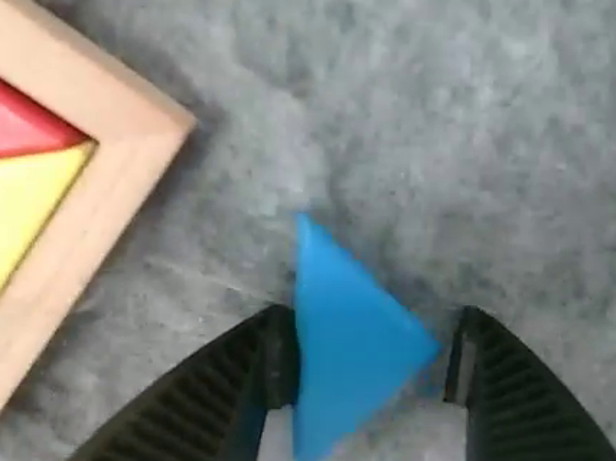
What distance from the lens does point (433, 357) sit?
11.3 centimetres

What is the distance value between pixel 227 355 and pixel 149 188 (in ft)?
0.098

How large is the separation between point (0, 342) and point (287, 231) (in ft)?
0.160

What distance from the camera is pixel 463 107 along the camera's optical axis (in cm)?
10.6

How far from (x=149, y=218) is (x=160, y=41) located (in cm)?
2.9

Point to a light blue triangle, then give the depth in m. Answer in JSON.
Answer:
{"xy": [354, 319], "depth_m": 0.111}

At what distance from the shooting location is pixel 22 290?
103 millimetres

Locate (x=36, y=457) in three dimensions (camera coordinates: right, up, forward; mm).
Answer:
(-50, -42, 125)

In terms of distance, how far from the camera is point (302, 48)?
101mm

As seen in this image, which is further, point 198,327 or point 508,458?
point 198,327

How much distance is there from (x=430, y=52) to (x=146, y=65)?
0.145ft

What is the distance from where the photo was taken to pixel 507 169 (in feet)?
0.359

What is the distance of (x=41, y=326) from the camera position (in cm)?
10.6

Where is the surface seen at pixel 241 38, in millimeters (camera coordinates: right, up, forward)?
(-10, 30, 100)

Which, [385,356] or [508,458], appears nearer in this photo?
[508,458]

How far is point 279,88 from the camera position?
0.338 ft

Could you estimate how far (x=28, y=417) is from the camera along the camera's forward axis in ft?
0.400
